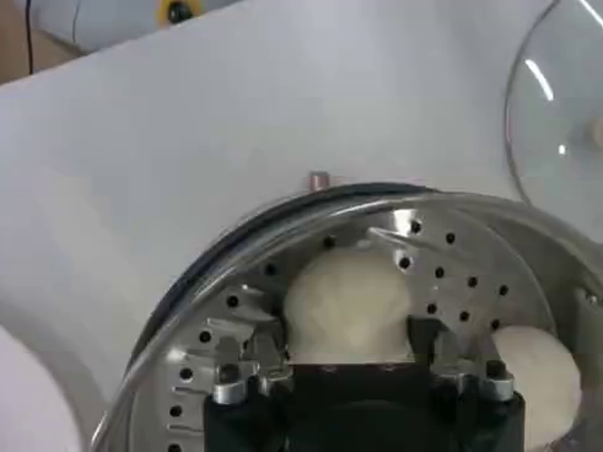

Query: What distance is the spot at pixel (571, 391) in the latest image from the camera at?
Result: about 21.7 centimetres
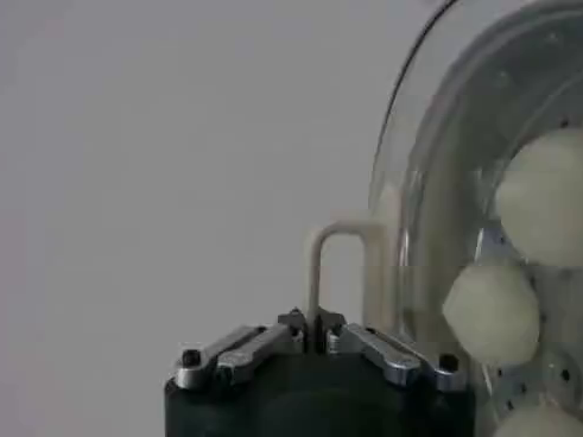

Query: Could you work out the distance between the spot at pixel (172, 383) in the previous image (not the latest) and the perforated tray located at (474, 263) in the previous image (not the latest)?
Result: about 19.3 centimetres
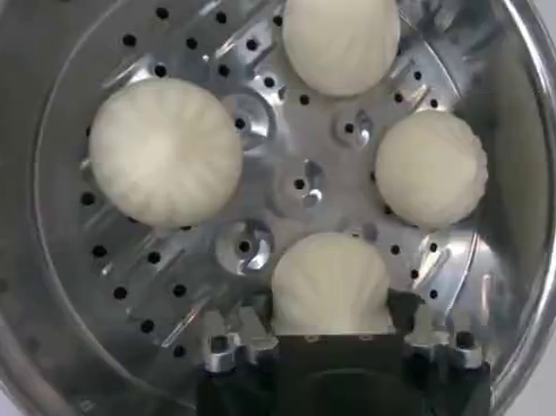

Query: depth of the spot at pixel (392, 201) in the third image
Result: about 23.3 centimetres
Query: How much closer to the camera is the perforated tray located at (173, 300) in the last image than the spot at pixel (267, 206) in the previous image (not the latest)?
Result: 27.1 centimetres
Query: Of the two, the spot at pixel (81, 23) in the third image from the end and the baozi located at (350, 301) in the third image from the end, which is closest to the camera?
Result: the baozi located at (350, 301) in the third image from the end
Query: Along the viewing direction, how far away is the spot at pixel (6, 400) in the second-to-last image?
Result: about 47.4 centimetres
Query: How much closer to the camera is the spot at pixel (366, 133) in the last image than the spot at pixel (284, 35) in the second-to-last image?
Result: 21.9 centimetres
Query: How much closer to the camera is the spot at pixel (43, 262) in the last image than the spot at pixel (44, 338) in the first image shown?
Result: 16.3 centimetres
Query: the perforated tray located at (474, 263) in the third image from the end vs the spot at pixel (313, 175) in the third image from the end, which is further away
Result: the spot at pixel (313, 175) in the third image from the end
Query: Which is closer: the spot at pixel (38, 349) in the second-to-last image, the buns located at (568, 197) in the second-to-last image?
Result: the buns located at (568, 197) in the second-to-last image
